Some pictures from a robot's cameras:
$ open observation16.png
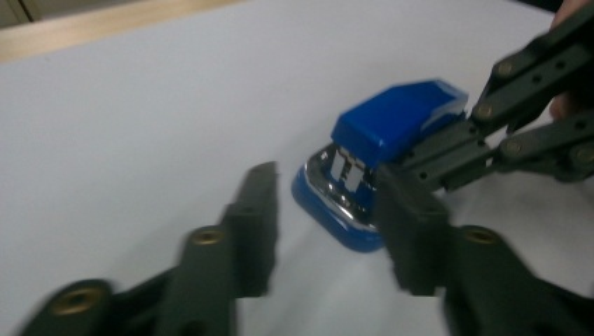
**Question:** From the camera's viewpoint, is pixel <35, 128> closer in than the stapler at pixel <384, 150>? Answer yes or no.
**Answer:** no

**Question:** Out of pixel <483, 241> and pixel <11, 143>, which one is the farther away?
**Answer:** pixel <11, 143>

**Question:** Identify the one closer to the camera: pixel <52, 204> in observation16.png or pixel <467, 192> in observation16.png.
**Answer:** pixel <52, 204> in observation16.png

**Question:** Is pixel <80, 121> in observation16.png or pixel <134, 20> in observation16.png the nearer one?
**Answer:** pixel <80, 121> in observation16.png

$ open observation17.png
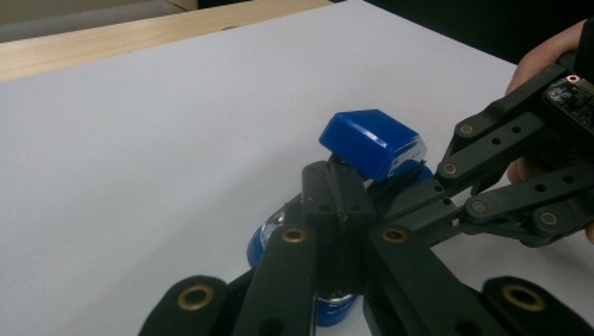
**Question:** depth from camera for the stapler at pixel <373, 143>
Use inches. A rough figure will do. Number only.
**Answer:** 4

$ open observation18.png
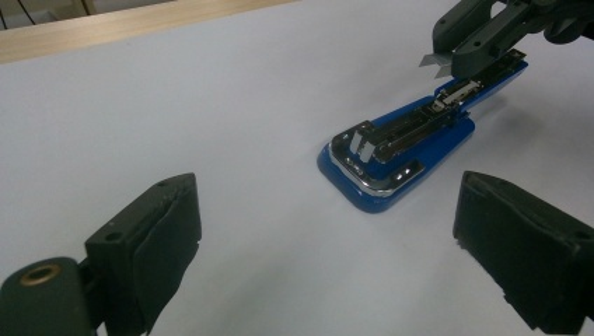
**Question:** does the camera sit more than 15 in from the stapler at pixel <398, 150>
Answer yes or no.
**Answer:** no

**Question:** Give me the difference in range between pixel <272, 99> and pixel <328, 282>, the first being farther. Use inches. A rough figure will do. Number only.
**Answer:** 3

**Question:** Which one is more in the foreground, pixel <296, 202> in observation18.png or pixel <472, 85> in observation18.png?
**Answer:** pixel <296, 202> in observation18.png

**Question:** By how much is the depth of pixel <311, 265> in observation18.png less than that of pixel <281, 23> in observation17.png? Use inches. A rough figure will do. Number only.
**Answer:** 8

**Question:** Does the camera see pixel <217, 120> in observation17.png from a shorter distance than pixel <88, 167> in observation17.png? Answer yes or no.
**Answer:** no

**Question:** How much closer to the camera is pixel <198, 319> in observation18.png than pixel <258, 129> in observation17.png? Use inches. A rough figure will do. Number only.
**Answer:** 3

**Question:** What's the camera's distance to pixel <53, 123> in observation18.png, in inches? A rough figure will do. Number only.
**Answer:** 8

